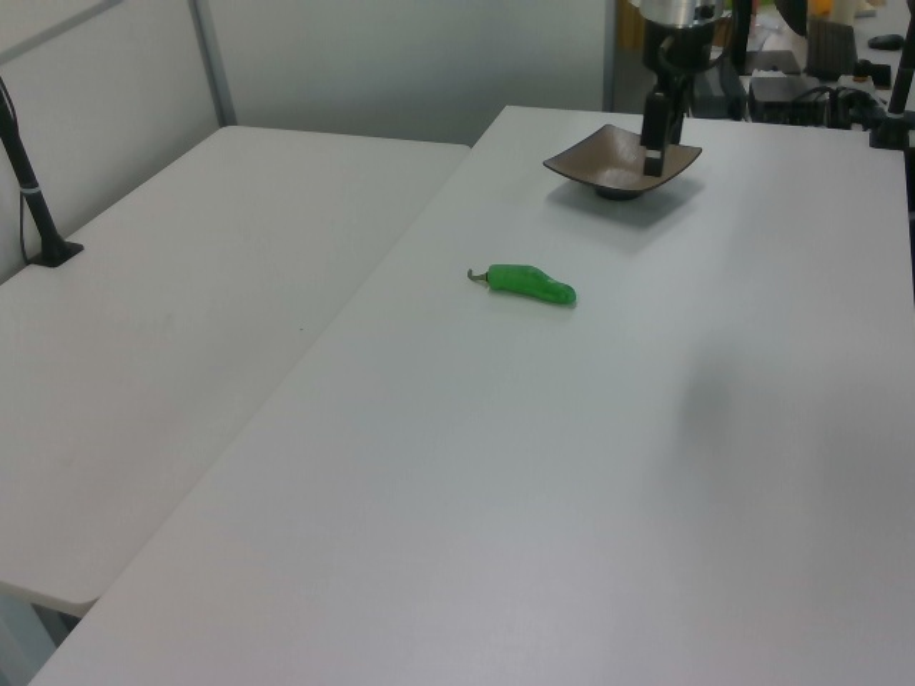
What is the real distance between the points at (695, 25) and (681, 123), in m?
0.167
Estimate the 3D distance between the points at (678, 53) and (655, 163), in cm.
12.3
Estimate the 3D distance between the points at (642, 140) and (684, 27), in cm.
12.3
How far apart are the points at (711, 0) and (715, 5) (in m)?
0.009
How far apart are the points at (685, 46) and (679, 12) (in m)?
0.040
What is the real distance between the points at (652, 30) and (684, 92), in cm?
7.9
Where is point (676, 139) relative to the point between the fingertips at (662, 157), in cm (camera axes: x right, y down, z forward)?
2.4, -2.8, 2.5
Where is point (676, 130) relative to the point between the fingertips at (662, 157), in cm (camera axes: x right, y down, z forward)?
2.2, -3.7, 1.9
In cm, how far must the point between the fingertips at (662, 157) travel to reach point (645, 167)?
5.1
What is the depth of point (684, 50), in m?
0.935
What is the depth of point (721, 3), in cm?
91.3
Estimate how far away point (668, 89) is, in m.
0.964
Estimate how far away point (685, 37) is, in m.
0.925
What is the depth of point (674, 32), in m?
0.968
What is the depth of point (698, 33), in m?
0.932
